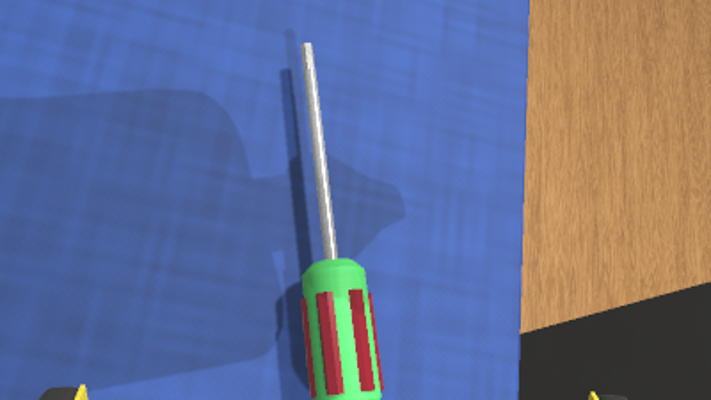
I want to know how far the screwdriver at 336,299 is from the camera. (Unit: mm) I'd estimate 185 mm.
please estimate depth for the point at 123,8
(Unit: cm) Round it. About 22 cm.
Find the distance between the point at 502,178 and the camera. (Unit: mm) Maybe 240 mm.
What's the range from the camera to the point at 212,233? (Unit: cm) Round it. The depth is 20 cm.
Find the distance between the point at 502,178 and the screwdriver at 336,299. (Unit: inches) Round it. About 3 in.
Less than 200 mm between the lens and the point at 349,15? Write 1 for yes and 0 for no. 0
